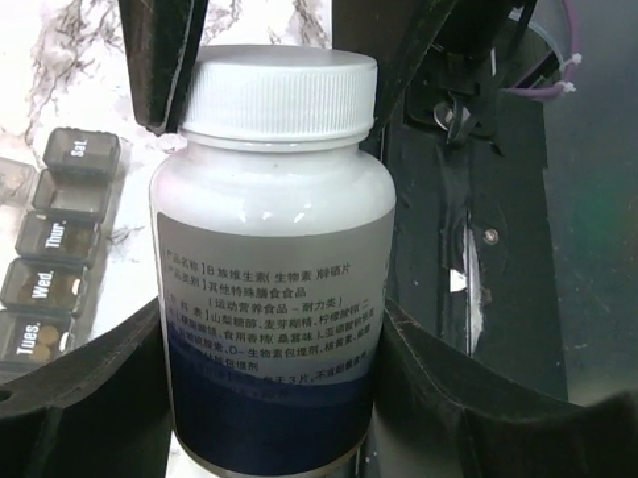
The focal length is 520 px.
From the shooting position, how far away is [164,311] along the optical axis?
10.5 cm

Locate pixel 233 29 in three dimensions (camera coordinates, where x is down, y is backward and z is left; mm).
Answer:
(-162, -395, 66)

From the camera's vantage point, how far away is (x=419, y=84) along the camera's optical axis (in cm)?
39.6

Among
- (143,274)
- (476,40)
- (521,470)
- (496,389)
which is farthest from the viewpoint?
(476,40)

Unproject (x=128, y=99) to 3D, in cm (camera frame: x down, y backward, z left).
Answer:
(-9.5, -34.6, 13.0)

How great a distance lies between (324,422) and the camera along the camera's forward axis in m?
0.104

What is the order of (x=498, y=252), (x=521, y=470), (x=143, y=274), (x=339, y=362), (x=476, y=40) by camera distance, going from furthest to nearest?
(x=476, y=40) → (x=498, y=252) → (x=143, y=274) → (x=339, y=362) → (x=521, y=470)

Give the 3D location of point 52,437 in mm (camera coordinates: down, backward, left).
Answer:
(26, -66, 35)

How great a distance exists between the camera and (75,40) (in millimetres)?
358

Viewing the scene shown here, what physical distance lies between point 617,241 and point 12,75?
437mm

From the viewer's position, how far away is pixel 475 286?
33.7 cm

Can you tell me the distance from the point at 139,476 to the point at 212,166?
0.064 m

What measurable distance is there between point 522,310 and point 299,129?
0.960 feet

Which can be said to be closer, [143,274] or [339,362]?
[339,362]

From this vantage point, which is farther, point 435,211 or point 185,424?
point 435,211

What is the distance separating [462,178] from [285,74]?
12.33 inches

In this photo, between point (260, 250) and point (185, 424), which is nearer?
point (260, 250)

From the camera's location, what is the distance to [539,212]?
374mm

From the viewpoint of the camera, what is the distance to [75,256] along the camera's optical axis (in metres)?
0.269

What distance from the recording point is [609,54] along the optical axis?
471mm

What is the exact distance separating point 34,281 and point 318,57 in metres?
0.227

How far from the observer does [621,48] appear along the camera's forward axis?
47.9 centimetres
